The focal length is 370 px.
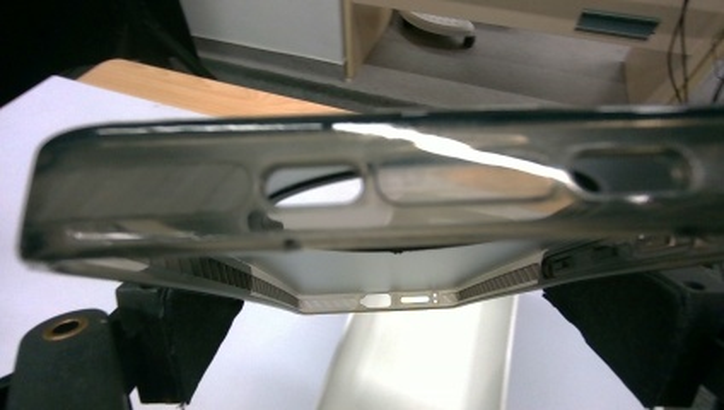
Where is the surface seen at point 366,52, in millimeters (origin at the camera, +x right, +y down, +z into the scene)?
(23, -709, 1723)

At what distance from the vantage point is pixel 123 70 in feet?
1.962

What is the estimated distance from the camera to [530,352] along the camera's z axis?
293 mm

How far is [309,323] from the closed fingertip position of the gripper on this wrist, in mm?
229

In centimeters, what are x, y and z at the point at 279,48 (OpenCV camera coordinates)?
(-36.5, -69.4, 164.7)

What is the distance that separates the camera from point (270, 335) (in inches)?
12.13

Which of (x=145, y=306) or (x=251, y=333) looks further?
(x=251, y=333)

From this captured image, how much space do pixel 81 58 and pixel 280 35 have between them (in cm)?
73.6

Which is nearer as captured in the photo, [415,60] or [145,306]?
[145,306]

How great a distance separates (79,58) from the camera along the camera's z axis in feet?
3.973

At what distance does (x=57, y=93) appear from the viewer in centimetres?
53.5

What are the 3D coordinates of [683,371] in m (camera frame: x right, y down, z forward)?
(0.058, 0.030, 0.067)

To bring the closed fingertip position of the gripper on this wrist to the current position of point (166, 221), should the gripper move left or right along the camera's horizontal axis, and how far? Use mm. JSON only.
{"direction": "left", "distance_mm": 29}

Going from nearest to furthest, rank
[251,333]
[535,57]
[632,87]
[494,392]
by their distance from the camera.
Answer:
1. [494,392]
2. [251,333]
3. [632,87]
4. [535,57]

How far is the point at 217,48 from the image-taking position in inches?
68.87

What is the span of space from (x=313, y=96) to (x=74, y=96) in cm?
110.8

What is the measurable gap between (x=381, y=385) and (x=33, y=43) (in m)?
1.386

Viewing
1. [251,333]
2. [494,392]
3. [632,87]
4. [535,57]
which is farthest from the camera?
[535,57]

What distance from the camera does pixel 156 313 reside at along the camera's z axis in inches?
2.54

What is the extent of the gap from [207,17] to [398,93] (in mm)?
917

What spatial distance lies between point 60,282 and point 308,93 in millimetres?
1359

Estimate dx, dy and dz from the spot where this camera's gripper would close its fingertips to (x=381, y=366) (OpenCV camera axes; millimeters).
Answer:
(7, 120, 178)

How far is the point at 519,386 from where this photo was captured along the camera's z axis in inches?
10.92

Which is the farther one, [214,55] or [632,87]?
[214,55]

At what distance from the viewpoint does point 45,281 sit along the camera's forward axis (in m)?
0.343

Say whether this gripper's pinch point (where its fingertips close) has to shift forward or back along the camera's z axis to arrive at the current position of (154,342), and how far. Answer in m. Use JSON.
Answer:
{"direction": "back", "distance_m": 0.046}

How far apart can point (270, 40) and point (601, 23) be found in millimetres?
1252
